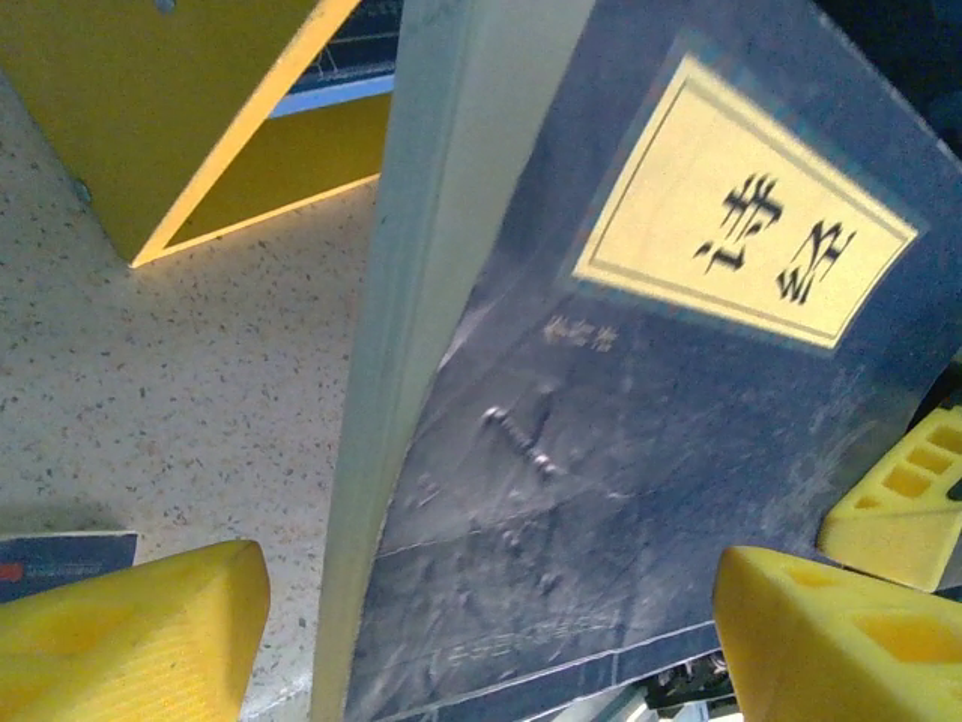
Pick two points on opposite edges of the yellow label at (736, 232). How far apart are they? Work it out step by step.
Real size ~ 3.0 cm
Edges: (683, 306), (802, 143)
Size in the image = sqrt((802 - 683)**2 + (306 - 143)**2) = 202 px
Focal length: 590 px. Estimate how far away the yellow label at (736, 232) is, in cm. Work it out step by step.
Depth = focal length * real size / size in the image = 590 * 3.0 / 202 = 8.8 cm
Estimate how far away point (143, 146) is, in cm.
20.1
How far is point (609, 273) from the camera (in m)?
0.082
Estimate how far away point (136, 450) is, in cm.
25.1
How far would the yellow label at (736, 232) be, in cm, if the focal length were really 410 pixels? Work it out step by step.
Depth = focal length * real size / size in the image = 410 * 3.0 / 202 = 6.1 cm
